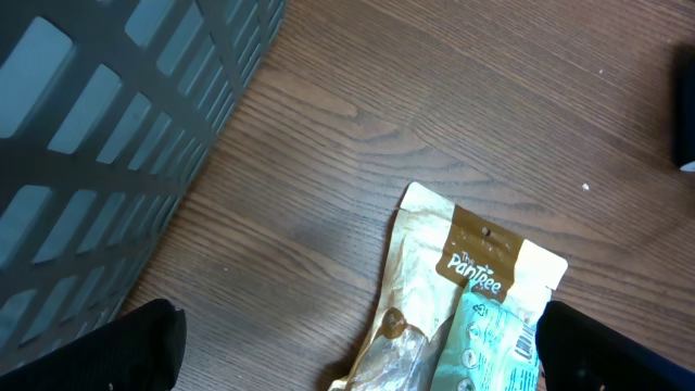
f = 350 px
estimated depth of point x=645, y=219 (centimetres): 32.4
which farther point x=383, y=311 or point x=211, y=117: point x=383, y=311
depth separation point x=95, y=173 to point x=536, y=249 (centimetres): 17.5
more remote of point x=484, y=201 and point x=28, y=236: point x=484, y=201
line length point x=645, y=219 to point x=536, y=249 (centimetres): 11.4
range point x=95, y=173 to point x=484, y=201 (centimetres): 27.7
